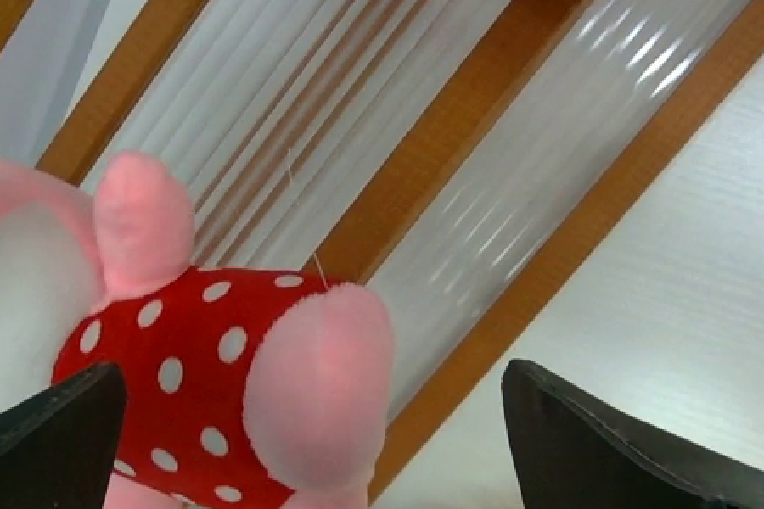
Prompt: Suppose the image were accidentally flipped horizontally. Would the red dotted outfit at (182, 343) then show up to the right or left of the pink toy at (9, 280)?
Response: left

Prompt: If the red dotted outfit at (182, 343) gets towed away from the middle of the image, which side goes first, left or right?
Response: left

